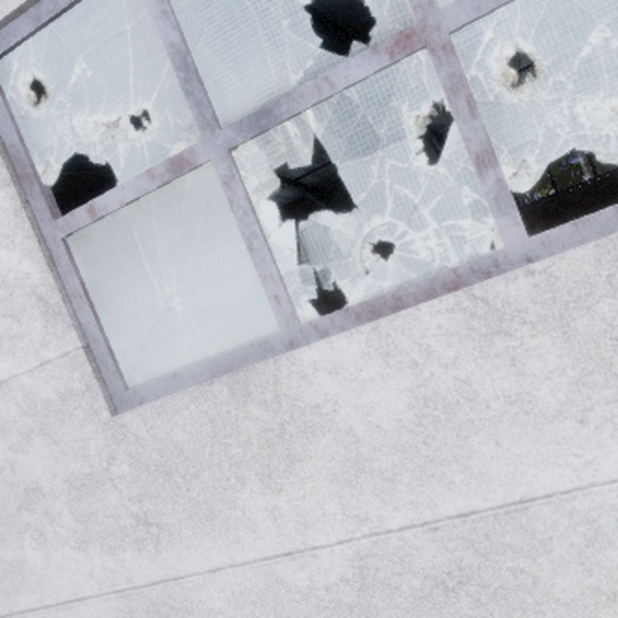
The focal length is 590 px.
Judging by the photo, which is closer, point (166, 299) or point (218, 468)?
point (218, 468)

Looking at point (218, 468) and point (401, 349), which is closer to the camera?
point (401, 349)

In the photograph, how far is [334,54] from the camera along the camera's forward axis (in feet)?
34.5

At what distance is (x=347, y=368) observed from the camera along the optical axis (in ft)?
8.98

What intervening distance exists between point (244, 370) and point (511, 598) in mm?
1609

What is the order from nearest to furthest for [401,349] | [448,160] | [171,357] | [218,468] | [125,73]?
[401,349] < [218,468] < [125,73] < [448,160] < [171,357]

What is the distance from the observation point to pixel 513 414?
252 centimetres

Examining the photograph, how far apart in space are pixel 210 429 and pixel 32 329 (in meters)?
1.18

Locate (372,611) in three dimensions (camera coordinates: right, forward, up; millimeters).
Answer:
(310, 2912, -1488)

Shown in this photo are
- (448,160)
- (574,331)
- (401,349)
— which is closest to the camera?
(574,331)

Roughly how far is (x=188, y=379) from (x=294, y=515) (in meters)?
0.87

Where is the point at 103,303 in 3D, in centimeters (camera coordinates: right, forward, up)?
(-599, 1733, 15)

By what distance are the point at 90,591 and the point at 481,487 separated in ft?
7.89

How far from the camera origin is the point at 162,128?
10528mm

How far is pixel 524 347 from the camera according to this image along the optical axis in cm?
246

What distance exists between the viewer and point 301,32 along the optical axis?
866 cm

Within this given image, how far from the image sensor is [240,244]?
20.6 metres

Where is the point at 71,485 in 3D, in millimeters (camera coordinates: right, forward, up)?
(-1361, 3417, -1012)

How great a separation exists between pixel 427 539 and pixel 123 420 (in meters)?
1.69

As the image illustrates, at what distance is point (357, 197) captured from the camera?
62.3ft

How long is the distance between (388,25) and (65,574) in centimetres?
962

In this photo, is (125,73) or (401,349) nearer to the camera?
(401,349)

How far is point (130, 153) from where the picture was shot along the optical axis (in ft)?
33.2
